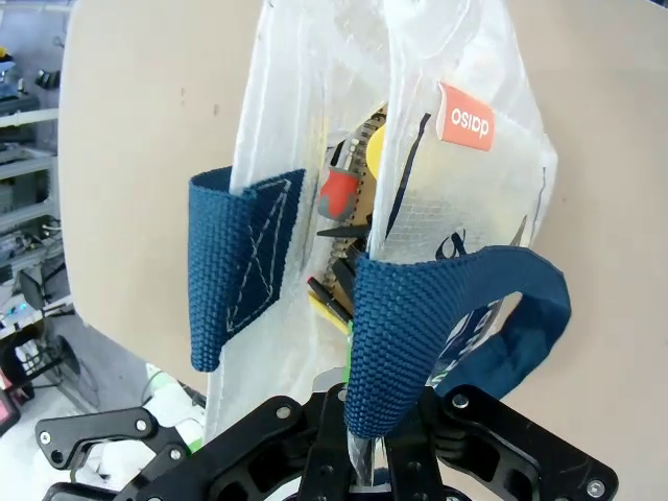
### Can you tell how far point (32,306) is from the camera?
174.4 centimetres.

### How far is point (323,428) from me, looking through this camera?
9.2 centimetres.

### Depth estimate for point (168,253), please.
46.7 centimetres.

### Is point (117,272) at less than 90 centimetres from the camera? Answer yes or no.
Yes.

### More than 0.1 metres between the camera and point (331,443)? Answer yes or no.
No.

